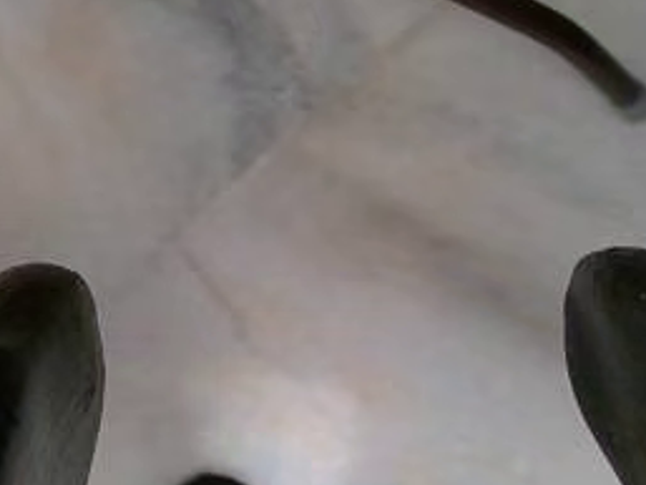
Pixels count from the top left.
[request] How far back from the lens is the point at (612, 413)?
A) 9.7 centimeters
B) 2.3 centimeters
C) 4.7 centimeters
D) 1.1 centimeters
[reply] A
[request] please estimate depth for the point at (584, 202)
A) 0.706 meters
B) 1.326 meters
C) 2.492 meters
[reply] A
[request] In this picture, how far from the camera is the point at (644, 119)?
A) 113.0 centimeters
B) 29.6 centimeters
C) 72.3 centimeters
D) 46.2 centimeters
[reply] C
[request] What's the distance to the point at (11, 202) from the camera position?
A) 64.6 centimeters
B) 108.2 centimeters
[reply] A
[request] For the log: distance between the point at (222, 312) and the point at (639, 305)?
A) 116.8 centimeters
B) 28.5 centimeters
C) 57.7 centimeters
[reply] C
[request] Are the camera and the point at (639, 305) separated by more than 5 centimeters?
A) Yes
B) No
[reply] A
